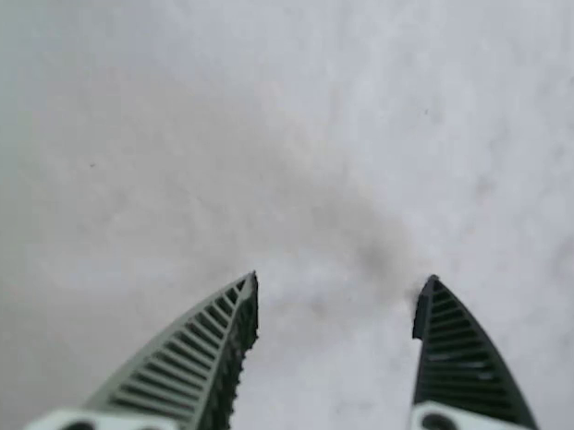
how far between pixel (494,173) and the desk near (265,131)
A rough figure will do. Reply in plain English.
Approximately 7cm.

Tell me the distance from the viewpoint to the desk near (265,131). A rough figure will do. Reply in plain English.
Looks like 12cm.

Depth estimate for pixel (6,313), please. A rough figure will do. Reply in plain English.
Depth: 14cm.

